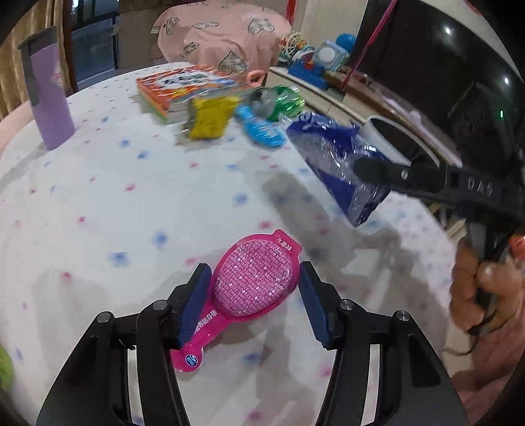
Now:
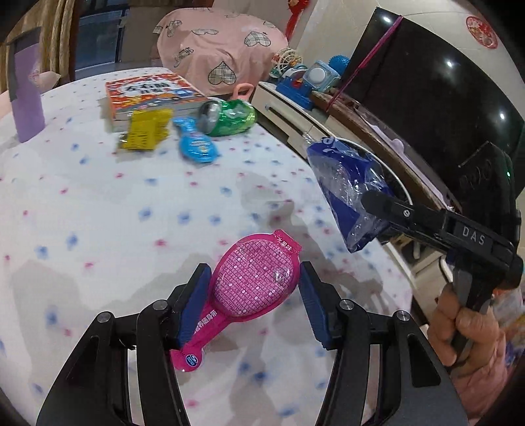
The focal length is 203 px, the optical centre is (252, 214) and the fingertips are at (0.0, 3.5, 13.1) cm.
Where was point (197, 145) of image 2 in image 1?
[264, 130]
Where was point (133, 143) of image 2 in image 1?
[200, 132]
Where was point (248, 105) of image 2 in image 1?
[292, 89]
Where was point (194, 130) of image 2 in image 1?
[254, 117]
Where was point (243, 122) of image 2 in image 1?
[296, 106]
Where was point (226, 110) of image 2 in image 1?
[279, 95]
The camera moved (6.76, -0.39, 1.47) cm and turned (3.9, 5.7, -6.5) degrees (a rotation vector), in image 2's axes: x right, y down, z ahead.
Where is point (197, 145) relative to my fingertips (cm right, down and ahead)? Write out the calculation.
Match in image 1: (264, 130)
Lens distortion: too large to triangulate
Depth by eye ≈ 22.6 cm
Right of the camera ≈ -6.5 cm
Down from the camera ≈ -8.2 cm
From the fingertips = (right, down, depth) - fingertips = (-6.5, -8.2, 22.6) - (0.0, 3.5, 13.1) = (-6.5, -11.7, 9.5) cm
If I closed now, would that point be between the fingertips? no
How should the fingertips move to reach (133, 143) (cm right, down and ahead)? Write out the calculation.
Match in image 1: (200, 132)
Lens distortion: too large to triangulate
Depth by eye ≈ 18.9 cm
Right of the camera ≈ -13.4 cm
Down from the camera ≈ -8.0 cm
From the fingertips = (right, down, depth) - fingertips = (-13.4, -8.0, 18.9) - (0.0, 3.5, 13.1) = (-13.4, -11.5, 5.8) cm
If I closed now, would that point be between the fingertips? no
